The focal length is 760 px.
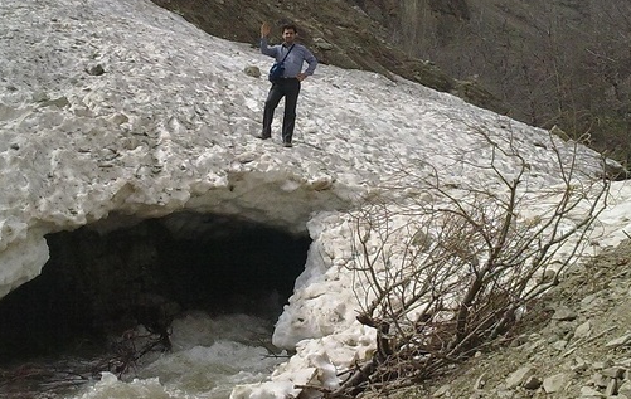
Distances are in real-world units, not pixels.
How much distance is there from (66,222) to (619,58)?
52.8 feet

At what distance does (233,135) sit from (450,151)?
309cm

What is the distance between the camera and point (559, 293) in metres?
5.06

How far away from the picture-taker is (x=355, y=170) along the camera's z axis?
8.28 meters

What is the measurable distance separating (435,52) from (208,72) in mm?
17826

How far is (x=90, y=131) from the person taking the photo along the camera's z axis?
7.18 meters

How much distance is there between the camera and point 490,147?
10.6 metres

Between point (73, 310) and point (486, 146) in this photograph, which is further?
point (486, 146)

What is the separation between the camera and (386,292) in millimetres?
5069

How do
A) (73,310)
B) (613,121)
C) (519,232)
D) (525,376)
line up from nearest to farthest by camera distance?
(525,376), (519,232), (73,310), (613,121)

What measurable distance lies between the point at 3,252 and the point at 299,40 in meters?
9.29

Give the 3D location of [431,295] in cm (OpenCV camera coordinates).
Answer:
(78, 65, 522)

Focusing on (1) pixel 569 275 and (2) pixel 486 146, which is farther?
(2) pixel 486 146

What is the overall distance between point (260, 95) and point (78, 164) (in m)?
3.26

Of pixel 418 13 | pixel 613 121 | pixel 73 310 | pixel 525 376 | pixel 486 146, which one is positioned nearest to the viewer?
pixel 525 376

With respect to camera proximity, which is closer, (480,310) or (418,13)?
(480,310)

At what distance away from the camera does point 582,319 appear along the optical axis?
455 cm

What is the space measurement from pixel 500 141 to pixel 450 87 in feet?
15.5

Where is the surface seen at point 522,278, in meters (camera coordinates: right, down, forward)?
(1.31, 0.50, 4.93)

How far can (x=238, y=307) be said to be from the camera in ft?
29.7

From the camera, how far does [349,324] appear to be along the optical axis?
20.3 feet

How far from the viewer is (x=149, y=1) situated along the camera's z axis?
12.7 metres

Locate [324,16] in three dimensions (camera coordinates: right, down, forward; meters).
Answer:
(0.19, -4.11, 17.00)
